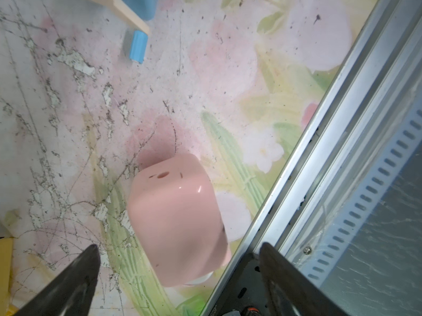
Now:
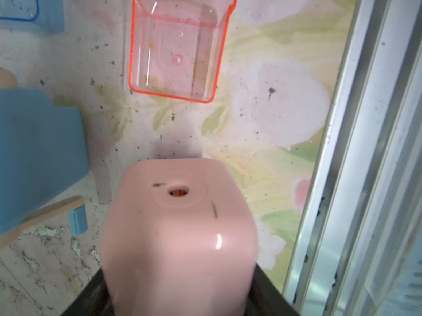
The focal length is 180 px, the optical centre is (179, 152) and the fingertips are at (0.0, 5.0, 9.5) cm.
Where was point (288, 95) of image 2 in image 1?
[327, 26]
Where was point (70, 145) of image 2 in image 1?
out of view
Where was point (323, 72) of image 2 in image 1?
[354, 20]
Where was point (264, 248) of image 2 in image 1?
[267, 152]
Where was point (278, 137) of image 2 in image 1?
[309, 59]
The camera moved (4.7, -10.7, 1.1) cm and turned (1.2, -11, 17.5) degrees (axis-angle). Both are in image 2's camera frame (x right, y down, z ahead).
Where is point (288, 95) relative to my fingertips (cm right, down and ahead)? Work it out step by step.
Same point in image 1: (327, 26)
Lens distortion: small
With the camera's turn undone = (327, 26) rotated by (-1.2, 11, -17.5) degrees = (336, -40)
Shift in y = -40 − 95 = -135 px
Pixels from centre = -40 − 152 = -192 px
Depth = (focal length × move down − pixels from centre × move ahead) ÷ shift = (180 × (-10.7) − (-192) × 1.1) ÷ (-135) = (-1926 − (-211.2)) ÷ (-135) = -1714.8 ÷ (-135) = 12.7 cm
Right of the camera ≈ 7.7 cm
Down from the camera ≈ -3.8 cm
Offset = (right, down, depth) − fingertips = (7.7, -3.8, 12.7) − (0.0, 5.0, 9.5) = (7.7, -8.8, 3.2) cm
Between the fingers? no
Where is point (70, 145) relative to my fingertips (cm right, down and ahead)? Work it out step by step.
Same point in image 1: out of view, so can't triangulate
Depth ≈ 11.6 cm
Right of the camera = (x − centre x) × depth ÷ focal length = (70 − 179) × 11.6 ÷ 180 = -7.0 cm
Down from the camera = (y − centre y) × depth ÷ focal length = (145 − 152) × 11.6 ÷ 180 = -0.5 cm
Offset = (right, down, depth) − fingertips = (-7.0, -0.5, 11.6) − (0.0, 5.0, 9.5) = (-7.0, -5.5, 2.1) cm
Between the fingers? no
